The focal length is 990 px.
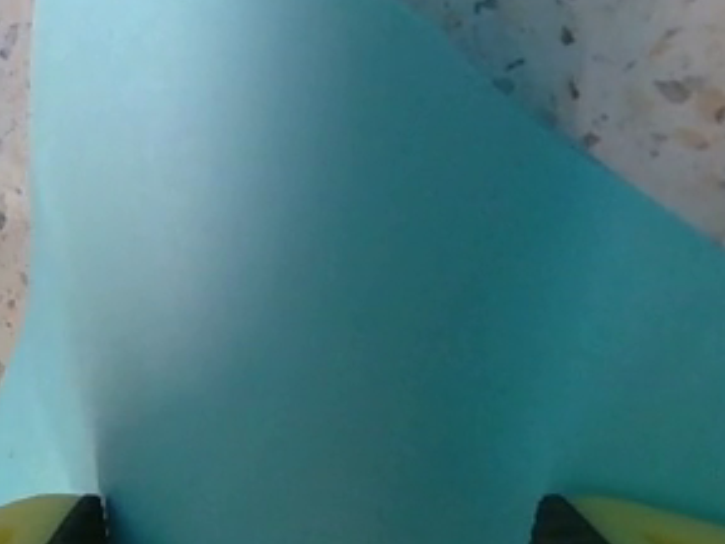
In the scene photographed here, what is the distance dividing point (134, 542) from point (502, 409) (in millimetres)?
51

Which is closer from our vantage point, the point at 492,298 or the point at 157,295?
the point at 492,298

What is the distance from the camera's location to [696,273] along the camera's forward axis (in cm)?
8.7

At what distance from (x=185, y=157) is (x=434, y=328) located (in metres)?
0.04

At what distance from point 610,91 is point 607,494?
1.46 inches

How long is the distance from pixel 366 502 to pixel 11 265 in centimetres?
5.8

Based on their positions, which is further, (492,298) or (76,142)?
(76,142)

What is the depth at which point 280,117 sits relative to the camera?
0.10 meters

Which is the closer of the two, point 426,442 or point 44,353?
point 426,442

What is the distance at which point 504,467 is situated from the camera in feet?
0.32

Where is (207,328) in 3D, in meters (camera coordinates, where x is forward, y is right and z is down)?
(0.112, -0.018, 0.006)

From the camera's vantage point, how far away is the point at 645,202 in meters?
0.09

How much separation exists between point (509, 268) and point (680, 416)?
0.065ft

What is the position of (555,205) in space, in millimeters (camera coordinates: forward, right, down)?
(91, 17, -6)

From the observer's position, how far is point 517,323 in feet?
0.31

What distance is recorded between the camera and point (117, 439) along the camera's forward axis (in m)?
0.12

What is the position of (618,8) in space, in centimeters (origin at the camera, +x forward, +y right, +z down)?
(8.6, 2.2, -2.3)

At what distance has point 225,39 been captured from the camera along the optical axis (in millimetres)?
107

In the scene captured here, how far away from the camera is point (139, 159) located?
0.11 meters

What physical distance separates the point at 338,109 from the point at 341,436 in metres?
0.03

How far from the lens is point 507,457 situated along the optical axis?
9.8 centimetres
